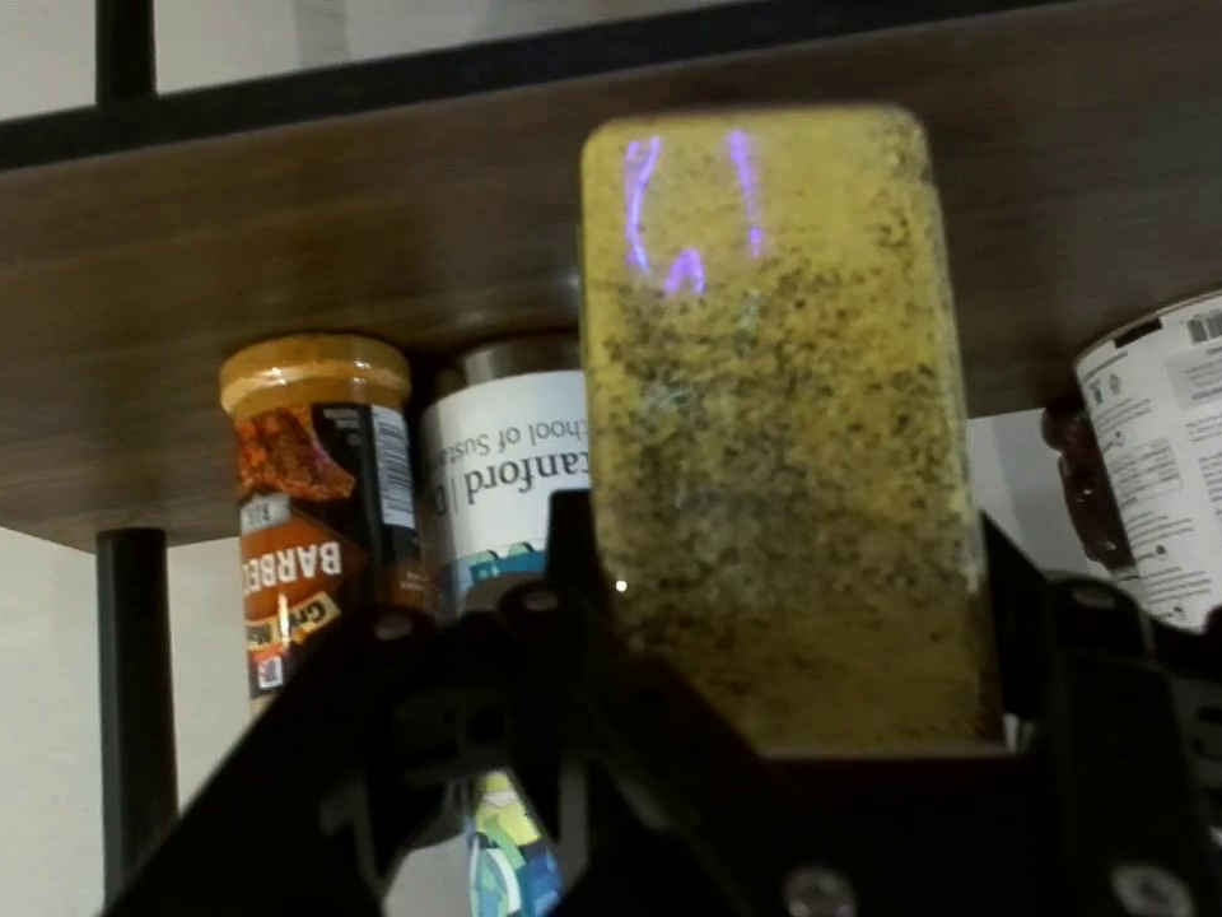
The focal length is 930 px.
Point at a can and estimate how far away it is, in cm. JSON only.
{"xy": [313, 386], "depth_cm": 25.6}
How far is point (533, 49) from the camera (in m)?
0.175
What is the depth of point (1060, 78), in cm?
19.8
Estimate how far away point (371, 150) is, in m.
0.185
